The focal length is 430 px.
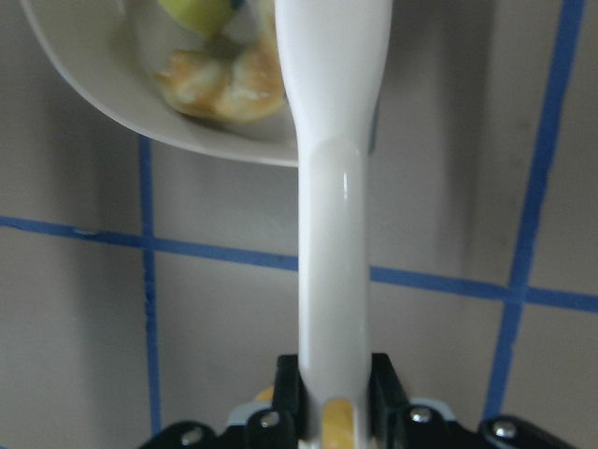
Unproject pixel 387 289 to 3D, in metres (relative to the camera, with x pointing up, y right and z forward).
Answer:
(-0.041, 0.050, 0.263)

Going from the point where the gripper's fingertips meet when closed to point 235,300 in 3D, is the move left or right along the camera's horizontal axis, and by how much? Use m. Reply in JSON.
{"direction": "left", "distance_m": 0.058}

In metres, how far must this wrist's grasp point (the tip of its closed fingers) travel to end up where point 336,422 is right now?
0.02

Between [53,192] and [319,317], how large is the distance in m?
0.28

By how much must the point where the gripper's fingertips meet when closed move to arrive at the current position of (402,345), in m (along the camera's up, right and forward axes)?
(-0.017, 0.050, 0.109)

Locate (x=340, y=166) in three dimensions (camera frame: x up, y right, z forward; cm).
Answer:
(1.8, 1.2, 14.5)

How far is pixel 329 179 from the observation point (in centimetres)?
14.5

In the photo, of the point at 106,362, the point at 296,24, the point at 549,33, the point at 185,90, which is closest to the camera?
the point at 296,24

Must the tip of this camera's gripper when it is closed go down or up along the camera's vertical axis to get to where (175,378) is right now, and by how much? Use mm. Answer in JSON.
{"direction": "down", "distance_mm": 61}

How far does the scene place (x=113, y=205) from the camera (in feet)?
1.03

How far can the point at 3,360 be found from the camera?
0.40 meters

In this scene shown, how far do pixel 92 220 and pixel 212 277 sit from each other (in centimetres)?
10.5

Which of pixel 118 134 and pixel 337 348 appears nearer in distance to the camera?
pixel 337 348

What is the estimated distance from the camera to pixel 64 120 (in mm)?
311

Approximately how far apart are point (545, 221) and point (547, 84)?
0.228 feet

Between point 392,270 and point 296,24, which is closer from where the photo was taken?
point 296,24

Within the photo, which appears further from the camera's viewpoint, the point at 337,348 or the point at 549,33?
the point at 549,33

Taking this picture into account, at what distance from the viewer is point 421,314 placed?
260 mm

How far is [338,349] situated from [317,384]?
13 millimetres

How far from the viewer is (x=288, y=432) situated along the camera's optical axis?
4.22 inches

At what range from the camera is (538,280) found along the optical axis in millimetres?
235

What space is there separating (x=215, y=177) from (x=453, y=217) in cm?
15.0

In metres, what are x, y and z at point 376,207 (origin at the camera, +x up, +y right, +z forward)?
(0.009, 0.042, 0.254)

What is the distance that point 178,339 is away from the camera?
12.71 inches

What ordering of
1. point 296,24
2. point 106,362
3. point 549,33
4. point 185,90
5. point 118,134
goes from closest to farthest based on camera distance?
point 296,24, point 549,33, point 185,90, point 118,134, point 106,362

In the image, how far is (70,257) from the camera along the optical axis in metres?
0.34

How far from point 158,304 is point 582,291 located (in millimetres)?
274
